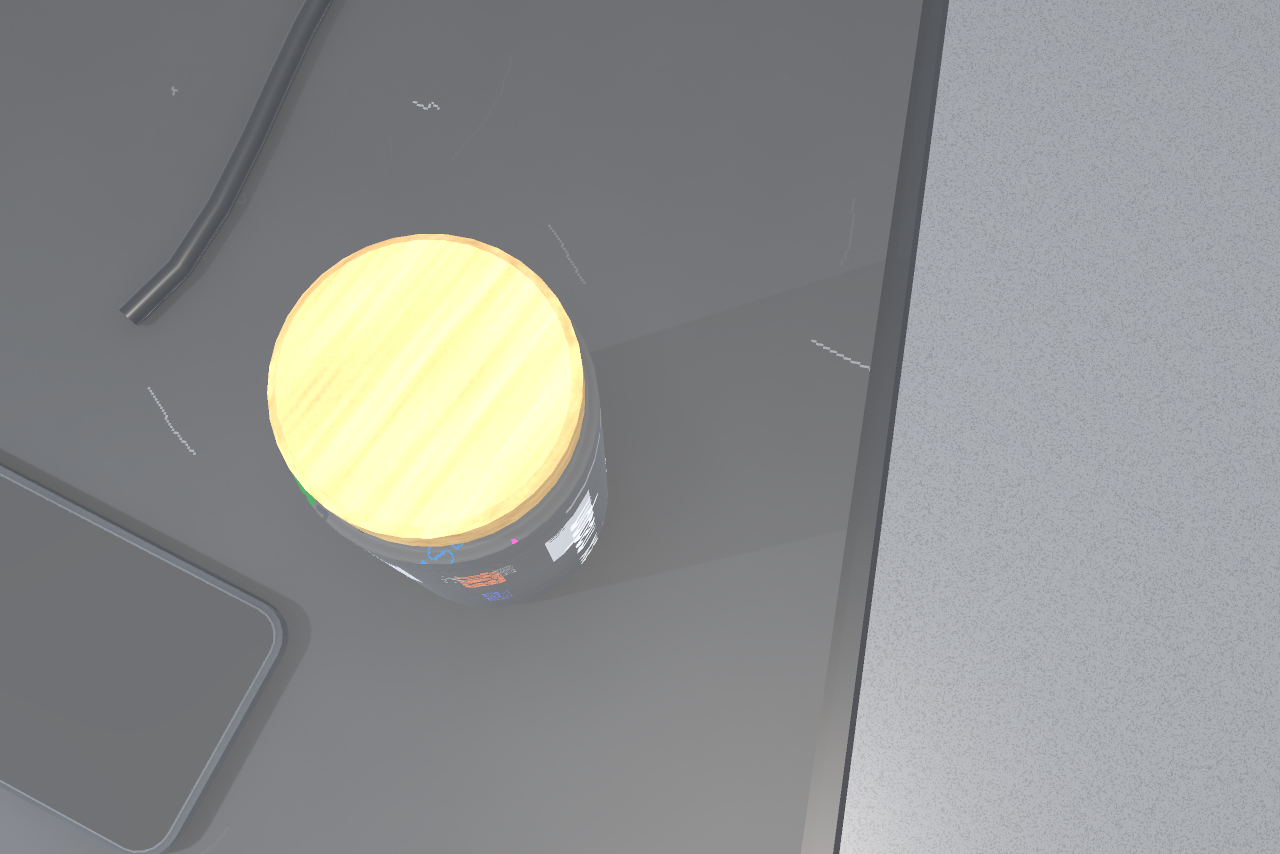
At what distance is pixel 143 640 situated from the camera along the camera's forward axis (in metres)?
0.33

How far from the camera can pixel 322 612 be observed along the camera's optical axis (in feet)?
1.12

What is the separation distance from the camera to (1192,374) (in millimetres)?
1043

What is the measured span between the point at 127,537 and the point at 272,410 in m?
0.14

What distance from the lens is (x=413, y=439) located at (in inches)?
8.88

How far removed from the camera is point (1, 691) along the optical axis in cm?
32.9

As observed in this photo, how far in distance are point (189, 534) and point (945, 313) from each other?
81.2cm

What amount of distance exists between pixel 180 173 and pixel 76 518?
0.347 ft

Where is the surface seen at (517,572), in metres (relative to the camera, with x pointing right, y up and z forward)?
(-0.027, -0.032, 0.278)

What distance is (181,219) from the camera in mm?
367

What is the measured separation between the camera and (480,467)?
225 millimetres

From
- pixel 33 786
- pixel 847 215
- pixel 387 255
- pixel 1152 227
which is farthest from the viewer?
pixel 1152 227

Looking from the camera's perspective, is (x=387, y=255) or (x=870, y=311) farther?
(x=870, y=311)

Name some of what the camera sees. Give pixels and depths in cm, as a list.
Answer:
- jar (444, 417): 22.7 cm

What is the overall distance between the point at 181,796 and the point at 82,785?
0.03m

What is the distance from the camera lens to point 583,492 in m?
0.26

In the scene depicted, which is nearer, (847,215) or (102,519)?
(102,519)

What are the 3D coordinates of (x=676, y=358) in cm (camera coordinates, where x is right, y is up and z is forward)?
(1.0, 2.0, 35.9)
